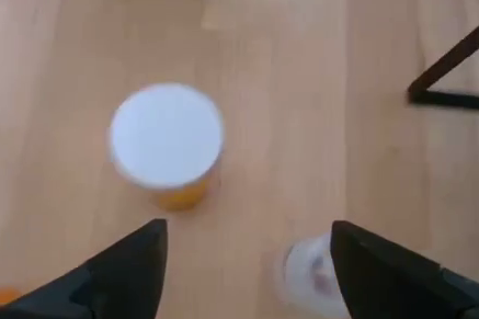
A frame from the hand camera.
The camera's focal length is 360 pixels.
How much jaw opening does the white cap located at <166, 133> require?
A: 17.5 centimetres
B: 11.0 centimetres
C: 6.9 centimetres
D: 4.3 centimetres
D
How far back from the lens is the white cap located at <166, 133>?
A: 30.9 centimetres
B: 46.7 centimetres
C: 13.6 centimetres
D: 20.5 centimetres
C
